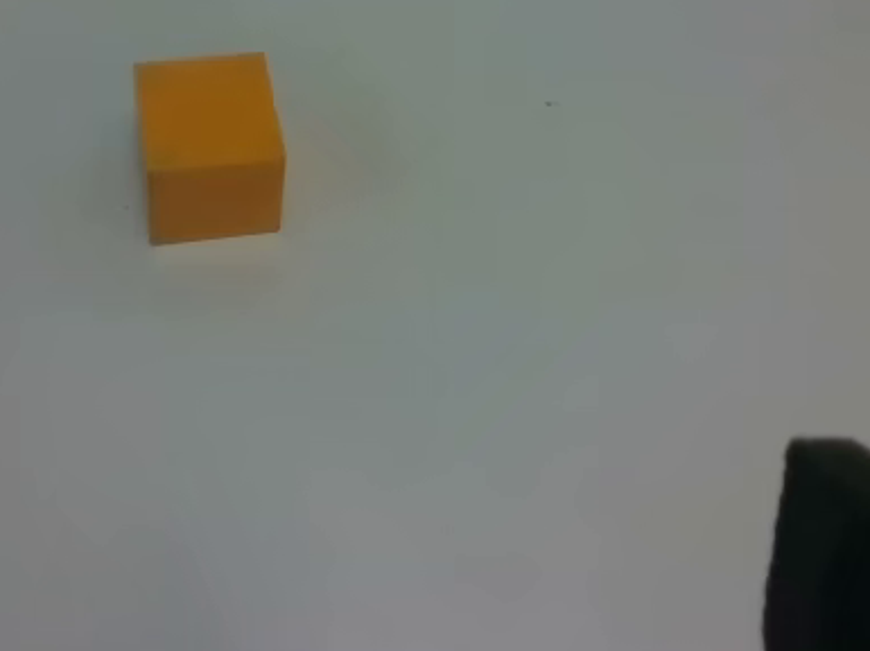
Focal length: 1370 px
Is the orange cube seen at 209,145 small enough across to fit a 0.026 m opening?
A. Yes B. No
B
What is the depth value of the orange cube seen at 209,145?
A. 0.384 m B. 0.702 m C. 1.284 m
A
